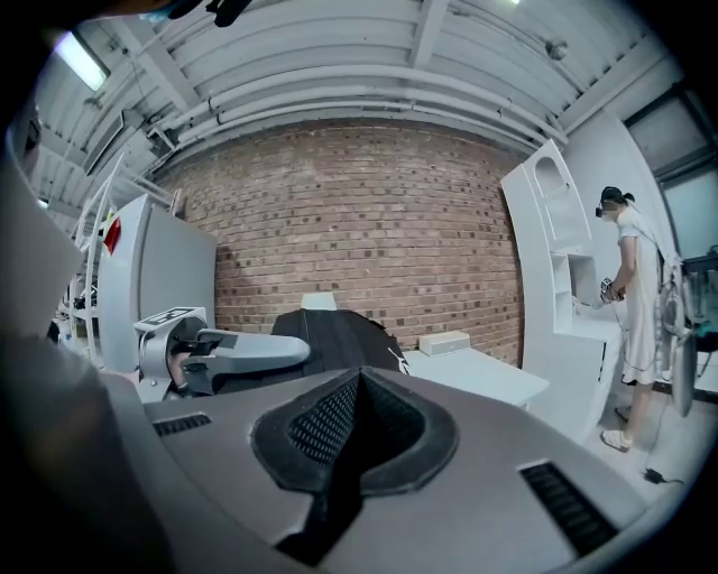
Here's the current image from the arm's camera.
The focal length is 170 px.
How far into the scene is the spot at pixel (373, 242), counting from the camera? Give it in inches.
About 39.3 inches.
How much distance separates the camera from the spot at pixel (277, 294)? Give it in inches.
About 37.6 inches.
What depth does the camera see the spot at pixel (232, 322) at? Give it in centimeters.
About 92.8 centimeters.
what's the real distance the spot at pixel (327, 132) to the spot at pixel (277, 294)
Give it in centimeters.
About 128.0 centimeters.
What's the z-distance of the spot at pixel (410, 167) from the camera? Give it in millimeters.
About 1051 millimeters.
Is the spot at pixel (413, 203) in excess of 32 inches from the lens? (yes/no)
Yes.
